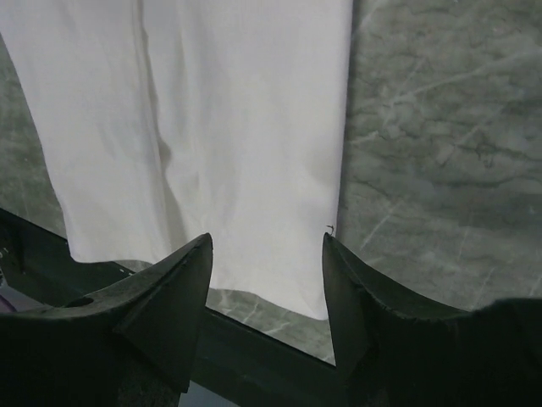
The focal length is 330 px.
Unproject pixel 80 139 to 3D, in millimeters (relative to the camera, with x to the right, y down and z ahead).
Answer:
(-163, -51, 273)

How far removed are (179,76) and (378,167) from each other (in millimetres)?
134

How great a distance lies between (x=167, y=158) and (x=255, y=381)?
22.8cm

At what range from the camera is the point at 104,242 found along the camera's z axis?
0.324 metres

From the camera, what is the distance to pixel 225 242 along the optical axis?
258 mm

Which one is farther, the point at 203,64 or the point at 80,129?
the point at 80,129

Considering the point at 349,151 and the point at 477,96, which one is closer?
the point at 477,96

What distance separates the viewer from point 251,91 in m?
0.198

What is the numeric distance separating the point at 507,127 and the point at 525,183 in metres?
0.031

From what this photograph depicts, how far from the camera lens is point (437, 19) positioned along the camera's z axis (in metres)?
0.149

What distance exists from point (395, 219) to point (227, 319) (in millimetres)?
181

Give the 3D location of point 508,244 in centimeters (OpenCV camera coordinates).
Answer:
(12.6, 2.3, 17.9)

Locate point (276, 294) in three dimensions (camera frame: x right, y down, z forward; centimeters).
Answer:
(-0.1, 7.2, 26.0)

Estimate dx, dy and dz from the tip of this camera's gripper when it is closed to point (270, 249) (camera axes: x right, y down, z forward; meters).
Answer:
(0.000, 0.016, 0.095)

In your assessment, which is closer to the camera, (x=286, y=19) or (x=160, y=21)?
(x=286, y=19)

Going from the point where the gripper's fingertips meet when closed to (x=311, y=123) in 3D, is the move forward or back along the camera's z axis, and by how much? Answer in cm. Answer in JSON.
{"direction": "forward", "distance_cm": 4.3}

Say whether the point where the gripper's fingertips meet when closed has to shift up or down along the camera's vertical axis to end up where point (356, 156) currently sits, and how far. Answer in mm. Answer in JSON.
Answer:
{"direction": "up", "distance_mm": 44}

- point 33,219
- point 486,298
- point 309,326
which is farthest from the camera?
point 33,219

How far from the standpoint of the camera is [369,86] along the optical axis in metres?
0.172

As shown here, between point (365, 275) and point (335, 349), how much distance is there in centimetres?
3.3

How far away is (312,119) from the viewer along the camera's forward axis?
191 millimetres

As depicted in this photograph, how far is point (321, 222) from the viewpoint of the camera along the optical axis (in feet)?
0.716

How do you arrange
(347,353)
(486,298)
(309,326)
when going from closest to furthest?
(347,353)
(486,298)
(309,326)

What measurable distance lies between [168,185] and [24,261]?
0.274 metres

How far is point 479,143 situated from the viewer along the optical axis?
16.4cm

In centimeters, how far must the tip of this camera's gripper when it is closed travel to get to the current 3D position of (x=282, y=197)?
7.7

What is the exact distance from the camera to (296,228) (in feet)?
0.747
